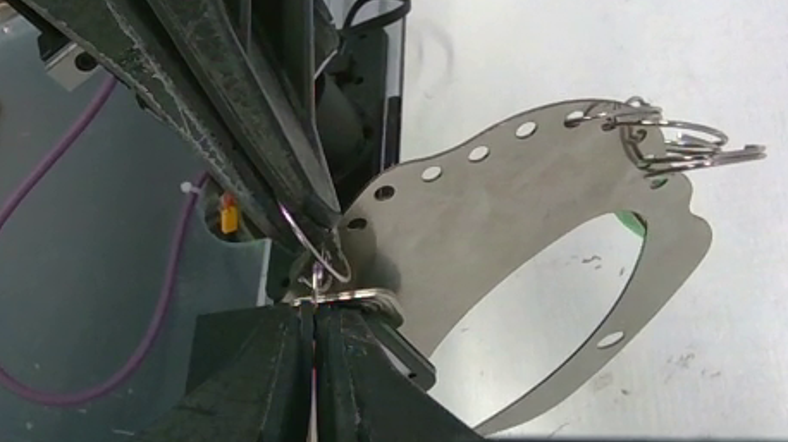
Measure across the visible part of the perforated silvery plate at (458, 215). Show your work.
True size ≈ 5.9 cm
Edges: (413, 344), (623, 143)
Apparent size = √((623 − 413)² + (344 − 143)²) = 291 px
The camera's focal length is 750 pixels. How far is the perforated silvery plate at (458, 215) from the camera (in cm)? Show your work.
Distance from the camera = focal length × true size / apparent size = 750 × 5.9 / 291 = 15.2 cm
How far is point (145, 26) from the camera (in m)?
0.136
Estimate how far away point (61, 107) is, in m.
0.685
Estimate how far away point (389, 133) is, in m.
0.475
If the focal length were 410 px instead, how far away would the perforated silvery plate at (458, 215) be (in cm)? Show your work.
Distance from the camera = focal length × true size / apparent size = 410 × 5.9 / 291 = 8.3 cm
